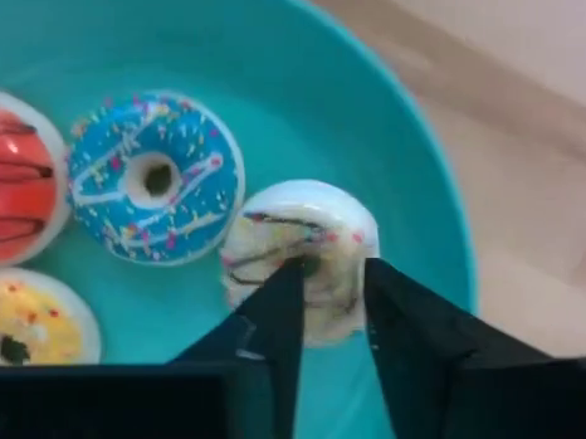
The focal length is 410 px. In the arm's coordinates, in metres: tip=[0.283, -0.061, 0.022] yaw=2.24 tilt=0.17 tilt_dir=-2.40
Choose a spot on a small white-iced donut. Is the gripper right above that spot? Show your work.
Small white-iced donut: at (278, 238)
Where the gripper would land: (342, 279)
Gap right in the image ≈ -0.016 m
Gap up in the image ≈ 0.012 m
Image right, in the arm's axes = (cos(yaw), sin(yaw)) = (cos(2.24), sin(2.24)) = (-0.620, 0.784)
Image up, in the arm's axes = (-sin(yaw), cos(yaw)) = (-0.784, -0.620)
Move = gap right · image right + gap up · image up = -0.016 · (-0.620, 0.784) + 0.012 · (-0.784, -0.620) = (0.001, -0.020) m
Goal = tip + move = (0.283, -0.061) + (0.001, -0.020) = (0.284, -0.081) m
Length of the move = √(0.001² + (-0.020)²) = 0.02002 m
Lined up (within 0.02 m)? 0.02002 ≥ 0.02, so no
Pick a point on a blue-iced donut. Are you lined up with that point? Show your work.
Blue-iced donut: at (154, 176)
Where the gripper would land: (342, 279)
Gap right in the image ≈ -0.054 m
Gap up in the image ≈ 0.026 m
Image right, in the arm's axes = (cos(yaw), sin(yaw)) = (cos(2.24), sin(2.24)) = (-0.620, 0.784)
Image up, in the arm's axes = (-sin(yaw), cos(yaw)) = (-0.784, -0.620)
Move = gap right · image right + gap up · image up = -0.054 · (-0.620, 0.784) + 0.026 · (-0.784, -0.620) = (0.013, -0.058) m
Goal = tip + move = (0.283, -0.061) + (0.013, -0.058) = (0.296, -0.119) m
Length of the move = √(0.013² + (-0.058)²) = 0.059 m
Lined up (within 0.02 m)? 0.059 ≥ 0.02, so no
